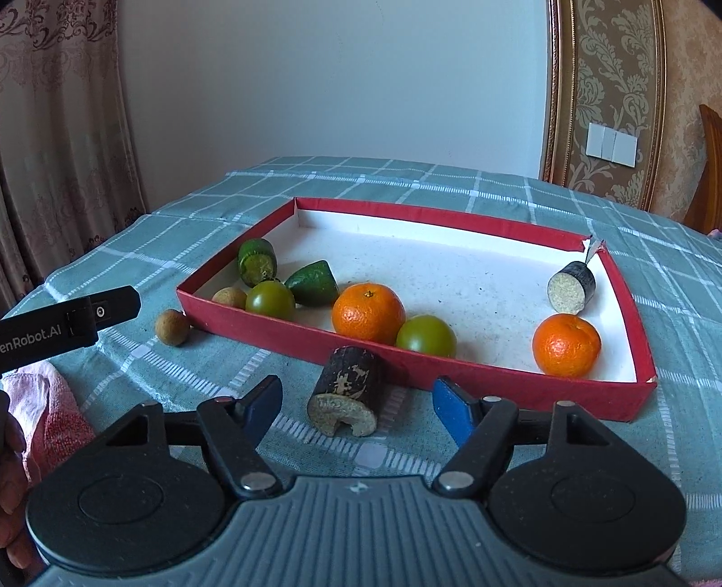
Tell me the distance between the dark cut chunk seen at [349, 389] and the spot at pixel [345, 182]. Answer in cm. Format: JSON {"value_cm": 44.1}
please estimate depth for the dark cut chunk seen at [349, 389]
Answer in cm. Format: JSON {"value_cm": 15.0}
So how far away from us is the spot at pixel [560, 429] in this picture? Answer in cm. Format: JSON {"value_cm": 6.8}
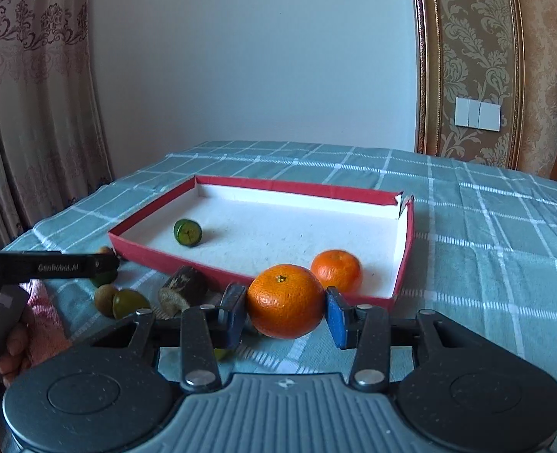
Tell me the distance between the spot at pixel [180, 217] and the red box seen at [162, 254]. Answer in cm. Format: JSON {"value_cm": 14.6}
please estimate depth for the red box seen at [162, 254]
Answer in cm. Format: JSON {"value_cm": 26.0}
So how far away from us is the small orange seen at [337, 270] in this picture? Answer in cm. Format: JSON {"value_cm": 22.7}
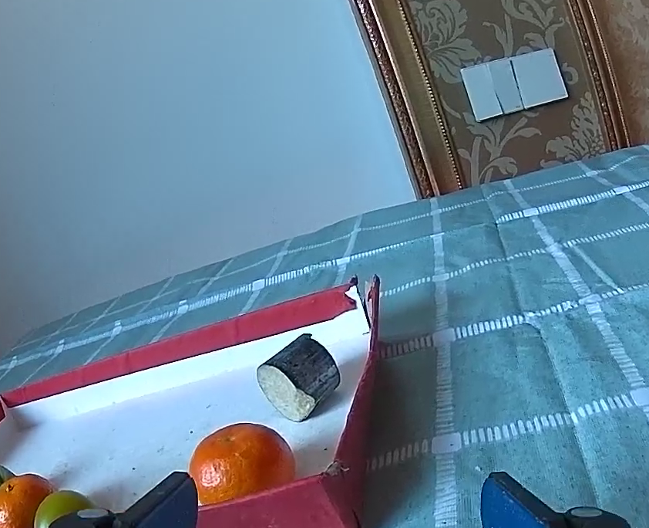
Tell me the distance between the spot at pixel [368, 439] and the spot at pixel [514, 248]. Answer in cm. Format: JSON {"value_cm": 23.5}
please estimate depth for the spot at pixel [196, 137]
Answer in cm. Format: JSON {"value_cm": 92.7}
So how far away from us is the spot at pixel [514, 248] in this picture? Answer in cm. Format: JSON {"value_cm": 43.4}
